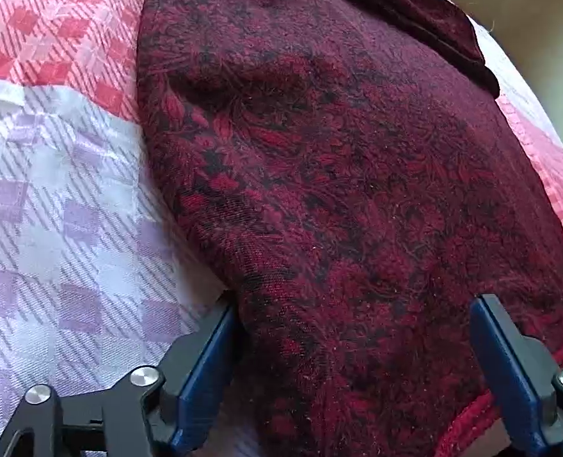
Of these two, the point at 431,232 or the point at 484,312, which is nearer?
the point at 484,312

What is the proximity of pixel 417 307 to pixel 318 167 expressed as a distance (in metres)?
0.070

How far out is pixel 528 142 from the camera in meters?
0.487

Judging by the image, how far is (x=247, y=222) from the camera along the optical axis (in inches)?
4.88

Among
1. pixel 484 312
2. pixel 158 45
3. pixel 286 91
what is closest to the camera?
pixel 484 312

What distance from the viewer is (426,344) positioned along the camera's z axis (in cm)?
14.6

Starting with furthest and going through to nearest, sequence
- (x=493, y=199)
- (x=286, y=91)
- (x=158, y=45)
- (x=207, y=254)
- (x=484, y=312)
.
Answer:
(x=493, y=199) → (x=286, y=91) → (x=158, y=45) → (x=207, y=254) → (x=484, y=312)

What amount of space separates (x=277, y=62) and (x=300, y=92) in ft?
0.059

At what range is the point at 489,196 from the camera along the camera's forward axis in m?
0.231

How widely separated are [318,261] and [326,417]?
0.052 m

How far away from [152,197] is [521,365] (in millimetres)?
121

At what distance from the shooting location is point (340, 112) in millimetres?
185

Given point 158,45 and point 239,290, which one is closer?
point 239,290

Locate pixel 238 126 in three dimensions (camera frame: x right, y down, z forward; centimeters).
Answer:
(-1.8, -4.0, 15.1)

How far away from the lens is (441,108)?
25.9cm

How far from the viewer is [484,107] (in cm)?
36.0

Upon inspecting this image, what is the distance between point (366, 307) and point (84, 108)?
0.125 meters

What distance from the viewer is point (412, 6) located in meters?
0.340

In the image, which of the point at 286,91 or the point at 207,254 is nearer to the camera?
the point at 207,254

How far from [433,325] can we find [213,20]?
17.4cm

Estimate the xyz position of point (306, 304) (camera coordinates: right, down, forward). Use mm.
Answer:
(7, 22, 112)

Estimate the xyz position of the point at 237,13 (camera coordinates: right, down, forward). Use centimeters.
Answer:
(-2.7, -11.1, 18.4)

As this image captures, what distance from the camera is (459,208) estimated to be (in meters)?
0.211
